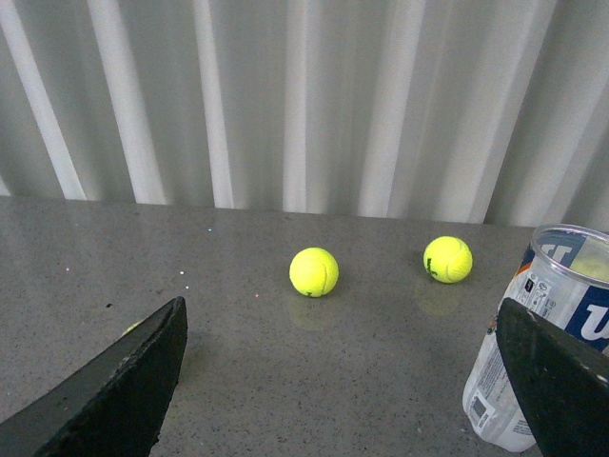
**Next: depth of point (317, 240) minus depth of point (93, 431). No need to be exact. Use a full sentence.**
Relative to the camera, point (317, 240) is deeper than point (93, 431) by 603 millimeters.

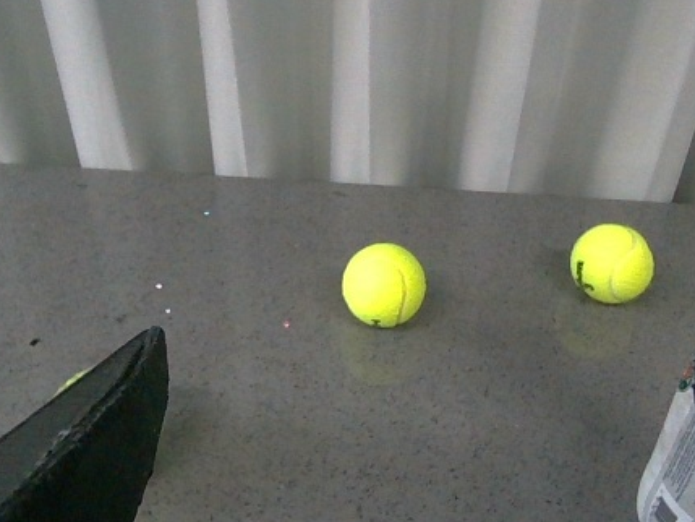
**Next: depth of point (225, 120) minus depth of point (337, 456). No need to be exact. Use a full sentence.**
Relative to the camera, point (225, 120) is deeper than point (337, 456) by 272 millimeters.

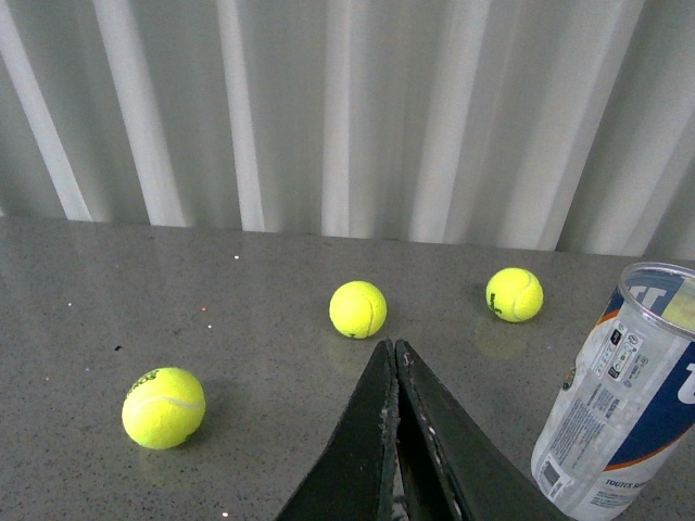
**Next: depth of point (637, 243) minus depth of point (147, 494). No need to be exact. Use a full sentence.**
Relative to the camera, point (637, 243) is deeper than point (147, 494) by 373 millimeters.

